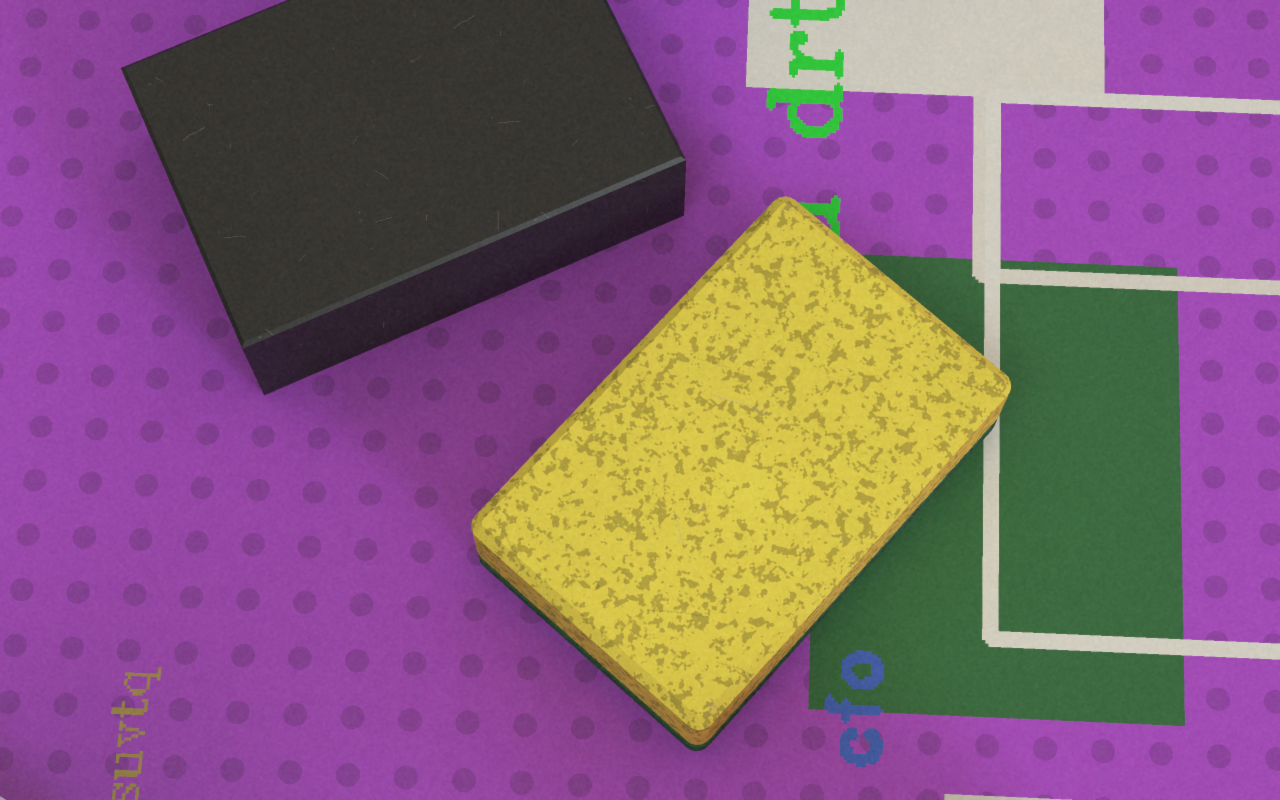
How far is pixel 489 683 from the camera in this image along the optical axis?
0.481 m

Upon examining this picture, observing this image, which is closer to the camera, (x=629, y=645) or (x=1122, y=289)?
(x=629, y=645)

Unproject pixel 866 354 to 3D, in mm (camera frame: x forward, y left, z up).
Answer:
(473, -41, 8)

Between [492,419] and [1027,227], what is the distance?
11.1 centimetres

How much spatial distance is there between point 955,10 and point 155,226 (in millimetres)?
165

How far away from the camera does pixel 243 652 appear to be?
19.00 inches

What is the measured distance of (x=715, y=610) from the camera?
459 mm

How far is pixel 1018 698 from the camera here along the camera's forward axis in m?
0.480

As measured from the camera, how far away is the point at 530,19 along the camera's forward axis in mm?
488

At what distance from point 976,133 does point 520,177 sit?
9.6 cm

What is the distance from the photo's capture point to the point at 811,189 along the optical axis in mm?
510

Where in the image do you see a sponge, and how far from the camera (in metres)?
(739,471), 0.466 metres

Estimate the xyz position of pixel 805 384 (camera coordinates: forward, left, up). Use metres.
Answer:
(0.471, -0.030, 0.003)

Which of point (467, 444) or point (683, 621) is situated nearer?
point (683, 621)

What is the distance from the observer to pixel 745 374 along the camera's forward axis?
472 mm

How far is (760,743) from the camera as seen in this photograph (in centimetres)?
47.7

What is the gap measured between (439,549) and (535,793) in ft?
0.162
